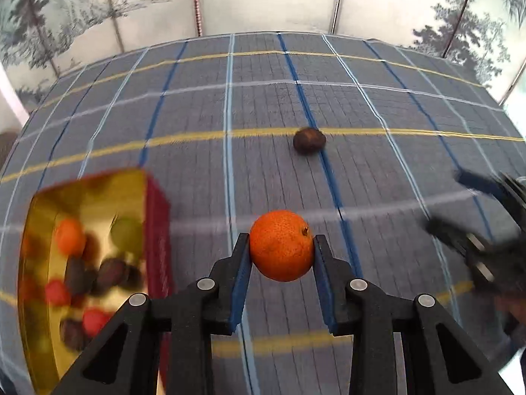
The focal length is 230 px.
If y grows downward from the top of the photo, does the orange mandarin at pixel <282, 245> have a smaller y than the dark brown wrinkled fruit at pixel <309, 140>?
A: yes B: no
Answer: B
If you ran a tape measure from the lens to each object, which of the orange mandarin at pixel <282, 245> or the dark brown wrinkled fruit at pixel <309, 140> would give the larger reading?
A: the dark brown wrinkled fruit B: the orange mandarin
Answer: A
